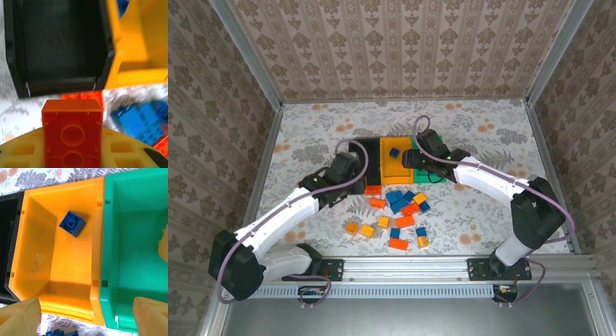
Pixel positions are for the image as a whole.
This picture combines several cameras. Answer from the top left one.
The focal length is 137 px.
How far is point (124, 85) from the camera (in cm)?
20.4
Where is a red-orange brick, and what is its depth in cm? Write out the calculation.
Position in the image: (73, 133)
Edges: (43, 133), (101, 133)
Apparent size = 101 - 43 = 58 px
Physical size: about 2.7 cm
Distance from the camera = focal length * physical size / apparent size = 137 * 2.7 / 58 = 6.4 cm
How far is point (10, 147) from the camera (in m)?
0.07
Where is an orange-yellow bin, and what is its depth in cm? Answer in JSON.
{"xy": [131, 49], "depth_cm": 25.0}
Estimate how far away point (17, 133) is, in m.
0.20
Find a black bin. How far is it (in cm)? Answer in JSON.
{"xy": [58, 87], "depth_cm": 18.2}
